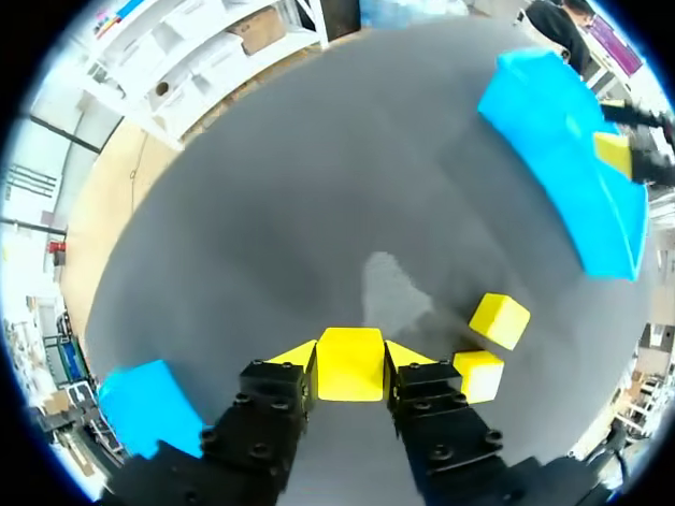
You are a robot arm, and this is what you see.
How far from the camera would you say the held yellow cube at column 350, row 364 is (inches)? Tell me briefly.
Its depth is about 3.9 inches.

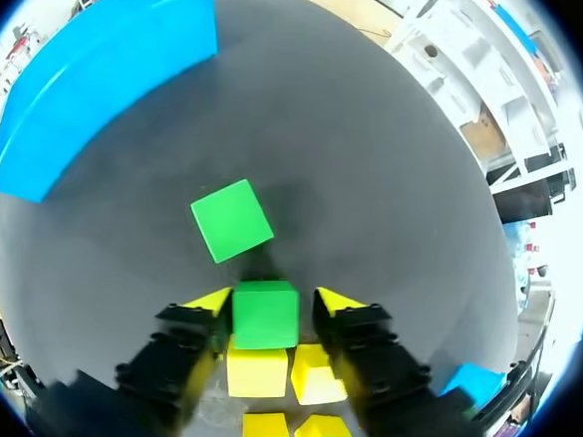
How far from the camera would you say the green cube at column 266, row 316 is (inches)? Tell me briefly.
Its depth is about 3.4 inches.

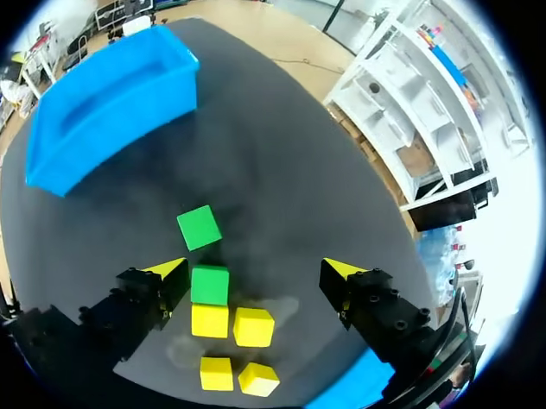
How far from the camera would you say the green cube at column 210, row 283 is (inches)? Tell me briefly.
Its depth is about 4.9 inches.

